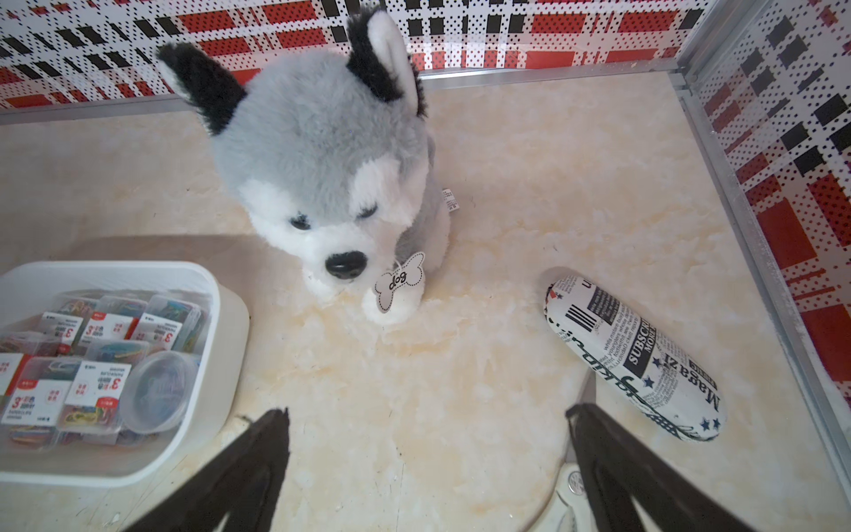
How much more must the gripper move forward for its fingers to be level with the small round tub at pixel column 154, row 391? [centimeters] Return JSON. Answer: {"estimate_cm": 13.4}
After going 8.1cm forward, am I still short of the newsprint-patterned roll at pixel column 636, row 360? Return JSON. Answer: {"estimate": true}
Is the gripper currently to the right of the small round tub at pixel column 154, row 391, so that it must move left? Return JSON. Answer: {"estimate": true}
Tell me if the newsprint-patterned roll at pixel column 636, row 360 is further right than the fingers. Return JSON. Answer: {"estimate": true}
